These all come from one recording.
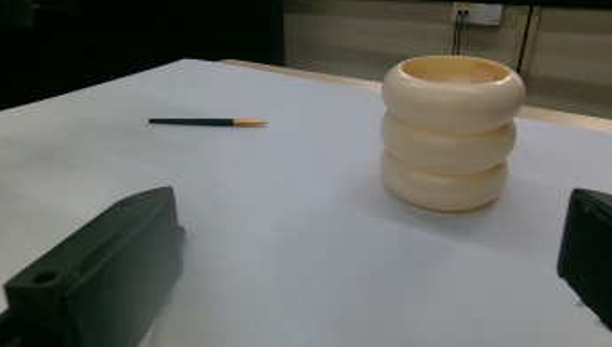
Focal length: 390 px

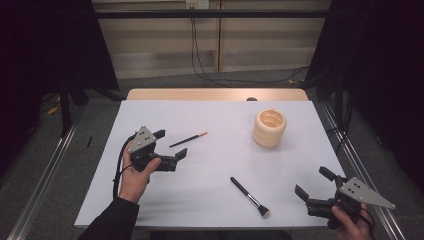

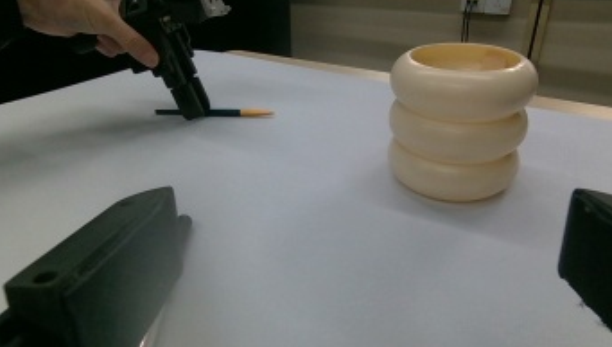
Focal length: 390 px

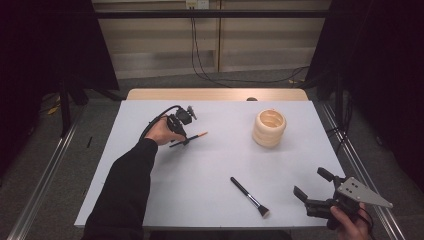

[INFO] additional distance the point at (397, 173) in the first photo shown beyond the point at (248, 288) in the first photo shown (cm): 6
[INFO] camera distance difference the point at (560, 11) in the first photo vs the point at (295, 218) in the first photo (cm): 96
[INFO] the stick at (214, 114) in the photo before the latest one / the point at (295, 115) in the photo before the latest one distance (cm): 10
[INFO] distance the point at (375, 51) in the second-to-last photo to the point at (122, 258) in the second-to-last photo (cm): 175
